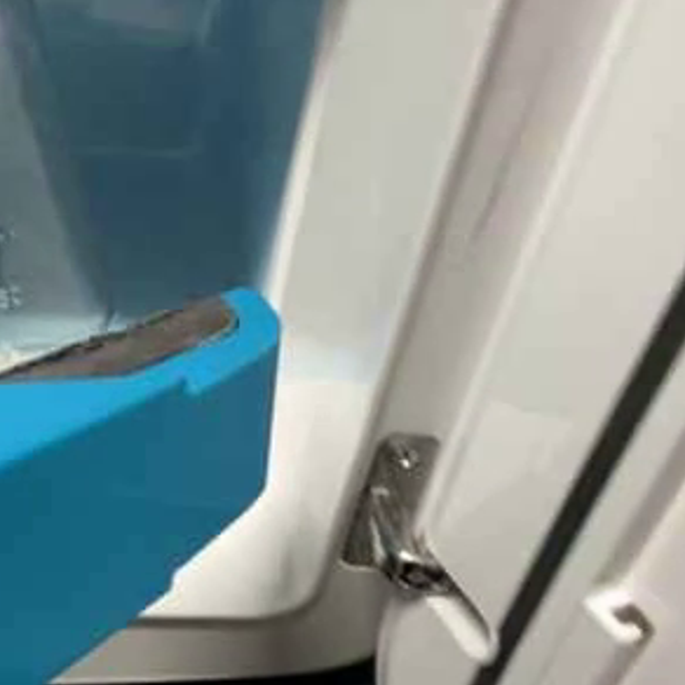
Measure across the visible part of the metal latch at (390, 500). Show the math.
Actual size ≈ 2.7 cm
Edges: (384, 443), (400, 585)
Size in the image = √((400 − 384)² + (585 − 443)²) = 143 px
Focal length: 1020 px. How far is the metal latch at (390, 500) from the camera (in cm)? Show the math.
Distance from the camera = focal length × actual size / size in the image = 1020 × 2.7 / 143 = 19.3 cm
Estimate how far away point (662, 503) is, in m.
0.141
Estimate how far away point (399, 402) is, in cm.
18.3
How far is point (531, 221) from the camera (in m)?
0.154
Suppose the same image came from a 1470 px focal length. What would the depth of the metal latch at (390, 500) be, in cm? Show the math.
Distance from the camera = focal length × actual size / size in the image = 1470 × 2.7 / 143 = 27.8 cm
